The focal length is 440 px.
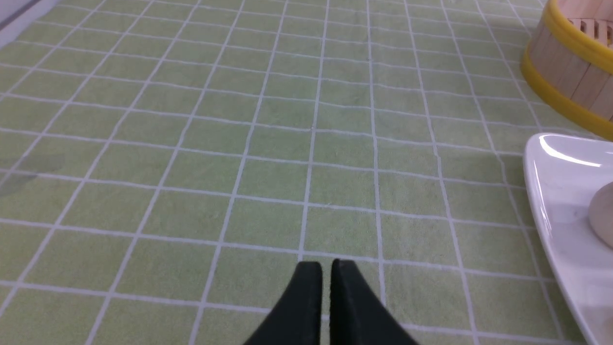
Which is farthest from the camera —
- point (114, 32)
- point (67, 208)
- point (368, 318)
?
point (114, 32)

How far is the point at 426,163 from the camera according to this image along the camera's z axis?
327mm

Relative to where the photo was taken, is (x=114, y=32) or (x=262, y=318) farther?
(x=114, y=32)

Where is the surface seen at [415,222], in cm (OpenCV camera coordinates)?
(7.0, 3.3, 28.3)

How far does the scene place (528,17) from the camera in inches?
21.58

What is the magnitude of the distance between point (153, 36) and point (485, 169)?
0.322 metres

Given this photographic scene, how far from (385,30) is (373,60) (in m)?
0.068

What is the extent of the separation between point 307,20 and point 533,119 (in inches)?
9.79

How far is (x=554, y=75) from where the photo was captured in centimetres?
39.7

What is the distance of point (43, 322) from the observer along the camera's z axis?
0.212 metres

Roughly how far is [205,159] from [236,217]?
0.192 ft

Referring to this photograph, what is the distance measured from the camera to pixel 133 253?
24.6 centimetres

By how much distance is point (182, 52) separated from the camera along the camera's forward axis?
0.409 metres

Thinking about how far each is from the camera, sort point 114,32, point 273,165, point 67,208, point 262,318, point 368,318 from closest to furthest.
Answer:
1. point 368,318
2. point 262,318
3. point 67,208
4. point 273,165
5. point 114,32

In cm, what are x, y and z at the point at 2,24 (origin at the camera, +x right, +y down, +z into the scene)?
(-27.6, -13.4, 40.2)

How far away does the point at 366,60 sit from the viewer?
0.431 m

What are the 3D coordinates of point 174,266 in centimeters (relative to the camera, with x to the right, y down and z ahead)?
(-7.2, 5.2, 24.2)

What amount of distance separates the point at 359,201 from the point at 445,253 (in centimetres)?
6.3

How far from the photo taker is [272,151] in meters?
0.320

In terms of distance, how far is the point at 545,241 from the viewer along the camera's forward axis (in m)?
0.261

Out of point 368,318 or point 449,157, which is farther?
point 449,157

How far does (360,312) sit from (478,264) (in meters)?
0.202

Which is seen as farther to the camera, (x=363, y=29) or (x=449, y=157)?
(x=363, y=29)
